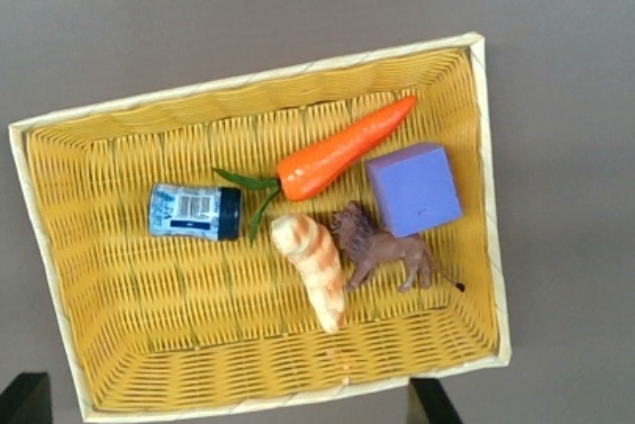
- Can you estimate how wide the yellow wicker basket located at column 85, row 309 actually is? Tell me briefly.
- 15.1 inches, roughly.
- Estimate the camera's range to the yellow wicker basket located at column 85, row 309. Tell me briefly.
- 21.6 inches.
